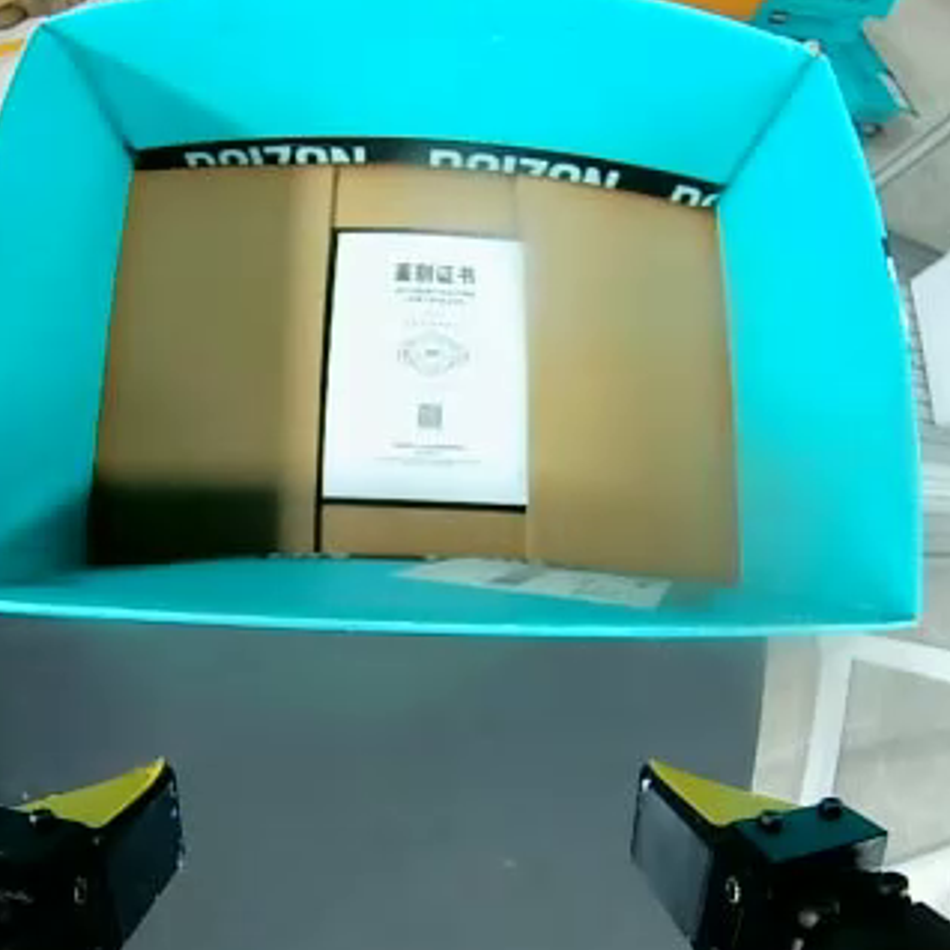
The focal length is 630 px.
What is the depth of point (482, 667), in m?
0.351
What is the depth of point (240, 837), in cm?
35.2
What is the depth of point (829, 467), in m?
0.257
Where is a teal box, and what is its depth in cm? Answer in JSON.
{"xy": [115, 100], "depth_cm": 26.2}
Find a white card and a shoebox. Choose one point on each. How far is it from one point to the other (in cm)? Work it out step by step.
White card: pixel (425, 413), depth: about 34.6 cm
Shoebox: pixel (354, 342), depth: about 34.5 cm
Offset across the image: about 5.9 cm
Depth offset = 34.6 - 34.5 = 0.1 cm
Straight-line distance = sqrt(offset across the image^2 + depth offset^2) = sqrt(5.9^2 + 0.1^2) = 5.9 cm
